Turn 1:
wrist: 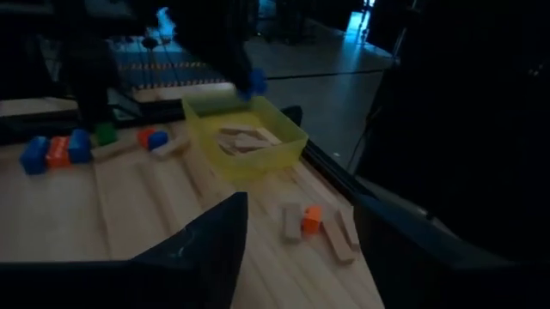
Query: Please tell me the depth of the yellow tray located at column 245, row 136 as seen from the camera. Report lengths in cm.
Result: It's about 61.1 cm away.
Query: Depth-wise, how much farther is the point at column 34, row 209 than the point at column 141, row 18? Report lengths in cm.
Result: 19.7 cm, approximately.
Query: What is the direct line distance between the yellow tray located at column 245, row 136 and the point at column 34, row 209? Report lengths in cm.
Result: Around 37.1 cm.
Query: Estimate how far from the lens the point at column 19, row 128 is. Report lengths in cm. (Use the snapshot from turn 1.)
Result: Around 50.6 cm.
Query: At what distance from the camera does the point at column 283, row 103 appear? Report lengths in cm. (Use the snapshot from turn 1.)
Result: Around 278.3 cm.
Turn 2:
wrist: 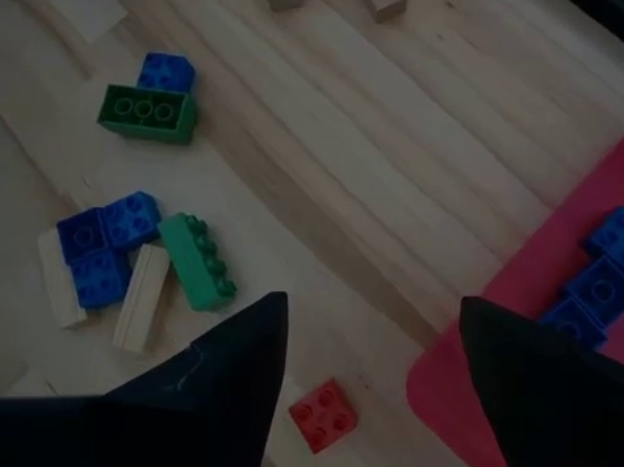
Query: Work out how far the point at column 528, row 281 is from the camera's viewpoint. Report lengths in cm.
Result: About 27.6 cm from the camera.
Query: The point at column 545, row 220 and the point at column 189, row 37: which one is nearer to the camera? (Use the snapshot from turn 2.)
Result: The nearer one is the point at column 545, row 220.
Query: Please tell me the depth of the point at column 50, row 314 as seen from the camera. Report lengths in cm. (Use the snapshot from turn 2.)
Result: Depth: 32.3 cm.
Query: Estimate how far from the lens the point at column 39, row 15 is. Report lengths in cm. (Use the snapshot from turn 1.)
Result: 71.2 cm.
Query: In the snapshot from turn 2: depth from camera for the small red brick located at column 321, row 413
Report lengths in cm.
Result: Around 26.3 cm.
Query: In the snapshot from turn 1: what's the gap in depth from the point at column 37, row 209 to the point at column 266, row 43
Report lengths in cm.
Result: About 405.0 cm further away.
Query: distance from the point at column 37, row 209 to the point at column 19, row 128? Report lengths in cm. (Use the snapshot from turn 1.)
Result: Somewhere around 20.5 cm.
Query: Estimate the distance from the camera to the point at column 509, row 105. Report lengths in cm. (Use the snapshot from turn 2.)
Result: Roughly 30.3 cm.
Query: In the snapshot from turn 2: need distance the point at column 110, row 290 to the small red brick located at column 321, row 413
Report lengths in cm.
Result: Somewhere around 16.4 cm.
